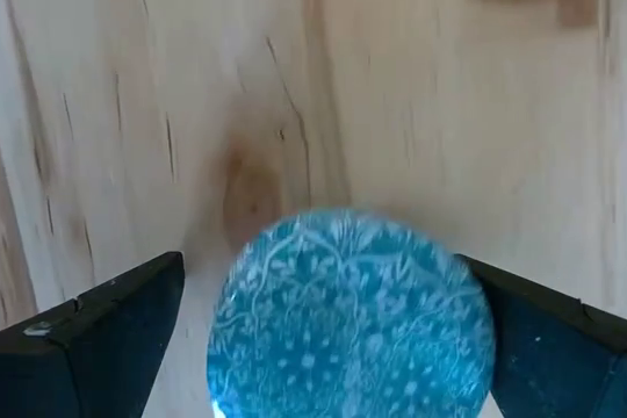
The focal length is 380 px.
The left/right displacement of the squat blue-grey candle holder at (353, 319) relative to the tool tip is 4mm right.
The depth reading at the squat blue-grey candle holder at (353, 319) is 73mm.
